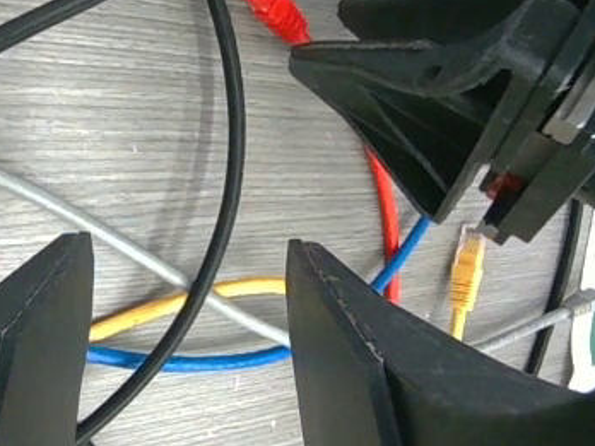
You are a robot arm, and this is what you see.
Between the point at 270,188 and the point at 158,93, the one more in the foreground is the point at 158,93.
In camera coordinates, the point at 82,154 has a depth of 9.9 inches.
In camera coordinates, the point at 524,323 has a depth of 18.1 inches.
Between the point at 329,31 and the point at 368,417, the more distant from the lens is the point at 329,31.
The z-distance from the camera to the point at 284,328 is 13.1 inches.
